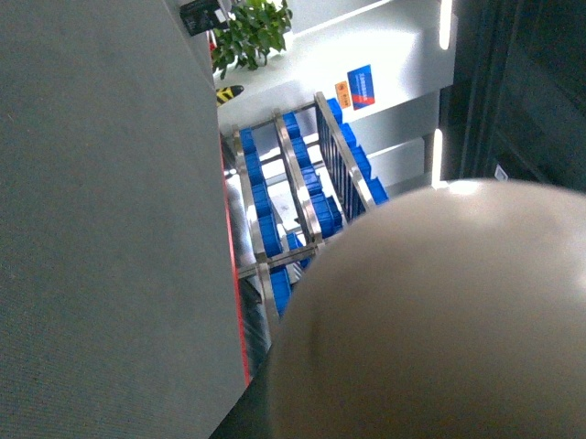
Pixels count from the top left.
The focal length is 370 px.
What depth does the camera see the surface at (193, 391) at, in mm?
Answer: Approx. 474 mm
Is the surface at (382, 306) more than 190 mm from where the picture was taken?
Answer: No
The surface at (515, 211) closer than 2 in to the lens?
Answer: No
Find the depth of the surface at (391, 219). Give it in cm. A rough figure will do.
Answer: Approx. 9 cm
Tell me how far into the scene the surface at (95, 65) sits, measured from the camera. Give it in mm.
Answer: Approx. 524 mm
